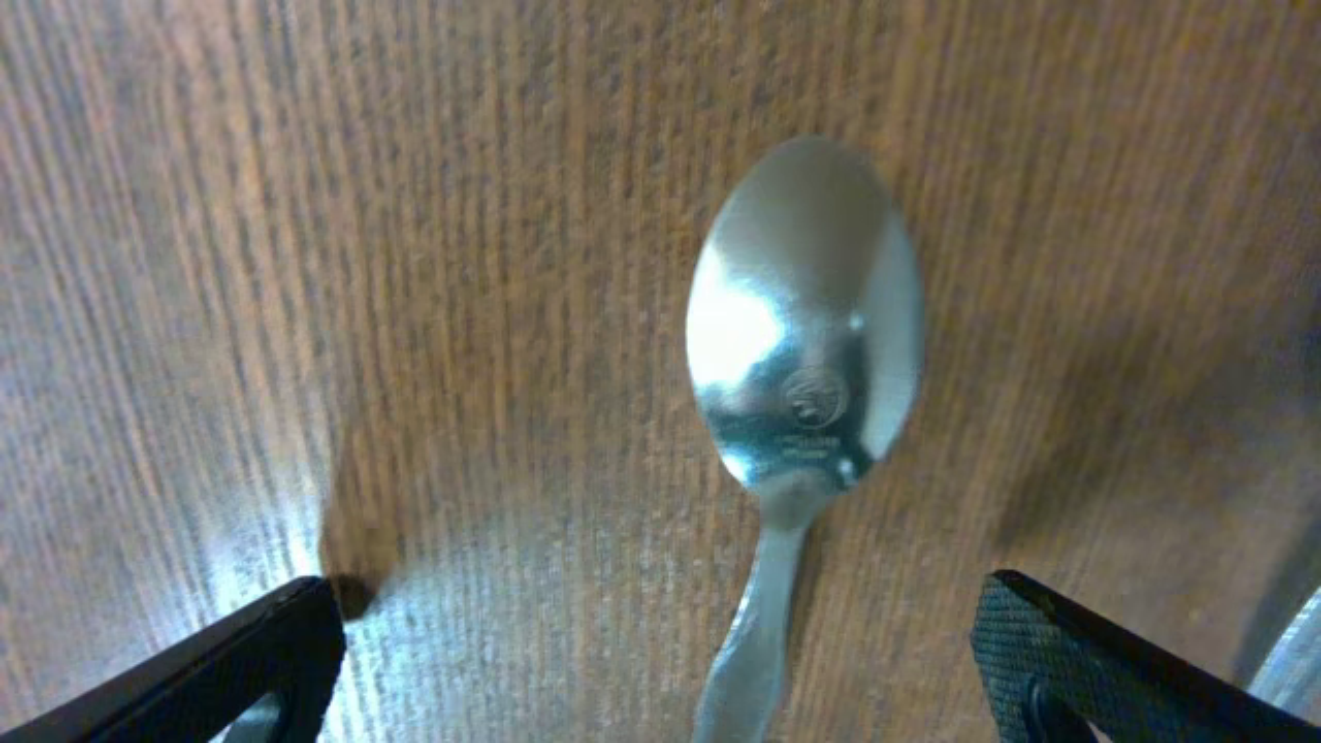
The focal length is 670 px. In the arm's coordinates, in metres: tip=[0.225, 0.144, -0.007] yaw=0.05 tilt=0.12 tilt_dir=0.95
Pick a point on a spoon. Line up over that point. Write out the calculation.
Spoon: at (806, 300)
Where the gripper would land: (653, 580)
Gap right in the picture ≈ 0.017 m
Gap up in the picture ≈ 0.046 m
Picture right, in the arm's axes = (cos(yaw), sin(yaw)) = (cos(0.05), sin(0.05)) = (0.999, 0.050)
Picture up, in the arm's axes = (-sin(yaw), cos(yaw)) = (-0.050, 0.999)
Move = gap right × picture right + gap up × picture up = 0.017 × (0.999, 0.050) + 0.046 × (-0.050, 0.999) = (0.015, 0.047) m
New position = tip + move = (0.225, 0.144) + (0.015, 0.047) = (0.240, 0.191) m
Length of the move = √(0.015² + 0.047²) = 0.049 m
Lined up before moving (within 0.02 m)? 0.049 ≥ 0.02, so no
